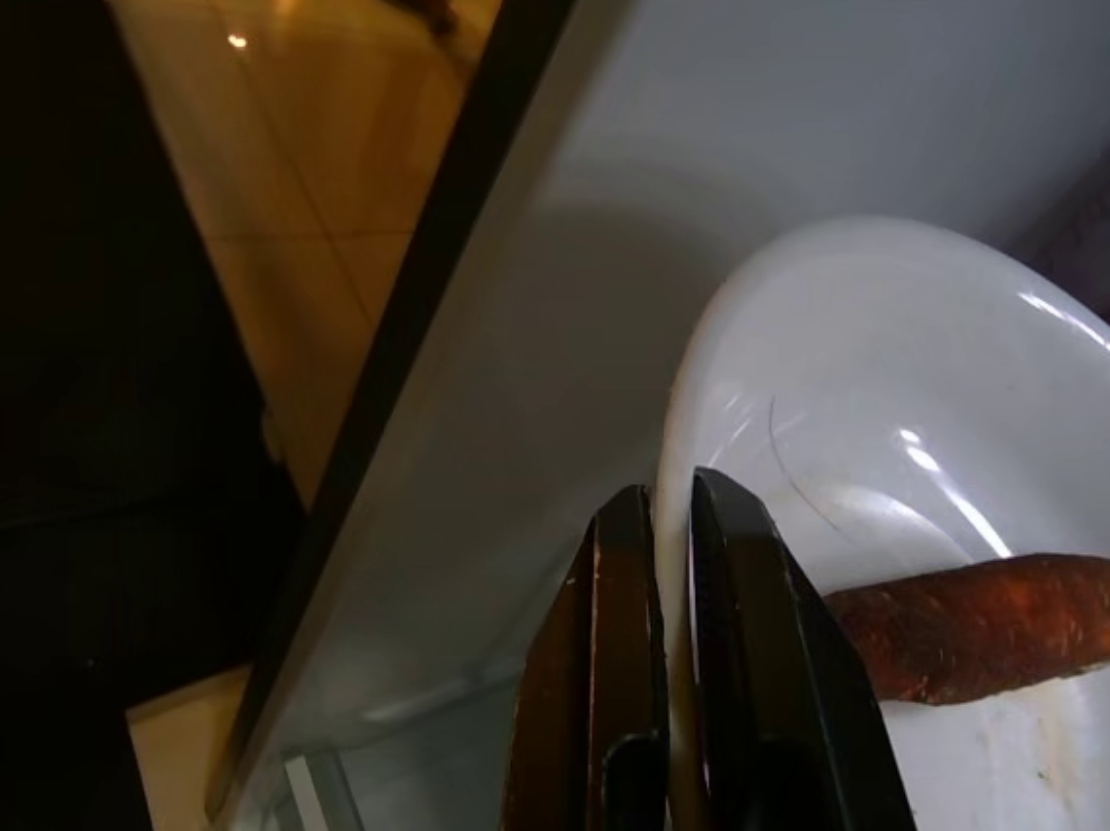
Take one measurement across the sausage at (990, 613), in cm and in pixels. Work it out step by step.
Actual span ≈ 2.3 cm
Edge pixels: (980, 562), (1006, 692)
Apparent span = √((1006 - 980)² + (692 - 562)²) = 133 px
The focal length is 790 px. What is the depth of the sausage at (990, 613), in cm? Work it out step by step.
Depth = focal length × actual span / apparent span = 790 × 2.3 / 133 = 13.7 cm
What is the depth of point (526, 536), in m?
0.374
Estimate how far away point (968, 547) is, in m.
0.174
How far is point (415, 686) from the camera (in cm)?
50.2
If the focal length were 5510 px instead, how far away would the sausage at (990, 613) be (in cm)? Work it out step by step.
Depth = focal length × actual span / apparent span = 5510 × 2.3 / 133 = 95.3 cm
